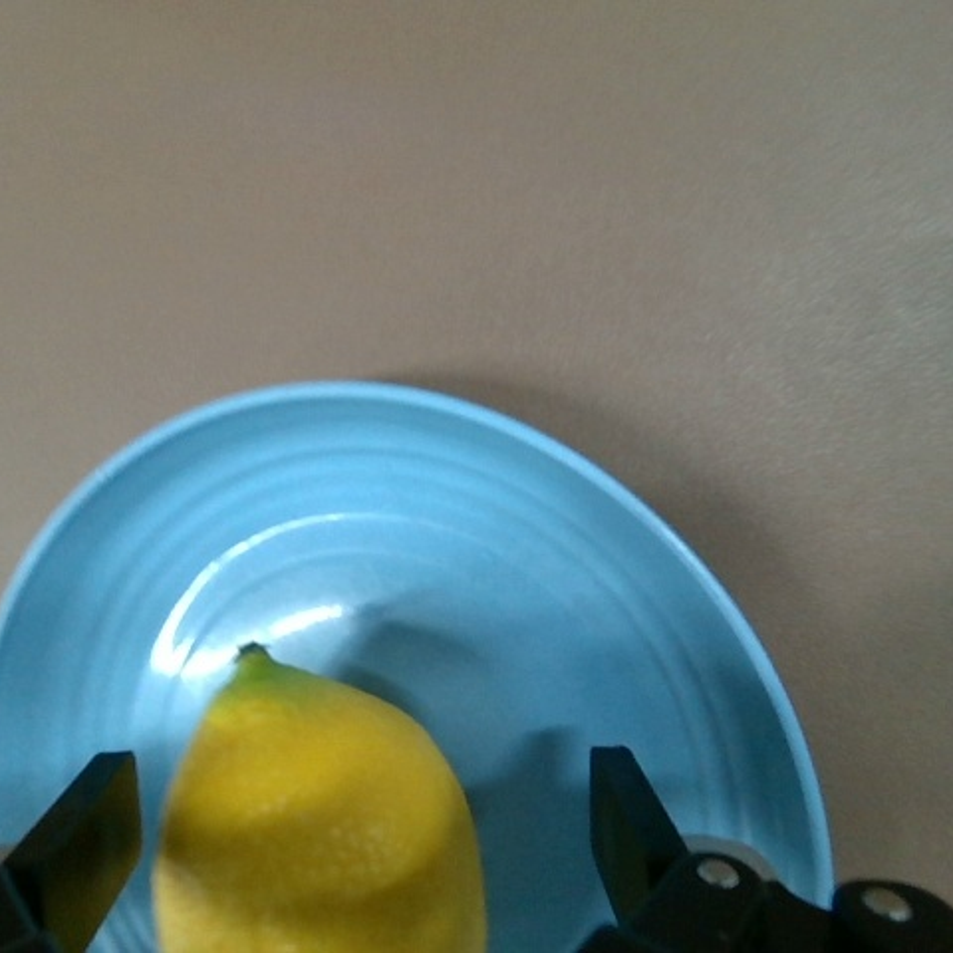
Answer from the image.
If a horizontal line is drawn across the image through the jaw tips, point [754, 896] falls below it.
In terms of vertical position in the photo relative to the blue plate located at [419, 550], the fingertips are further down.
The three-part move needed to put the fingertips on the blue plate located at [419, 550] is 1.1 cm to the right, 4.2 cm up and 1.4 cm forward.
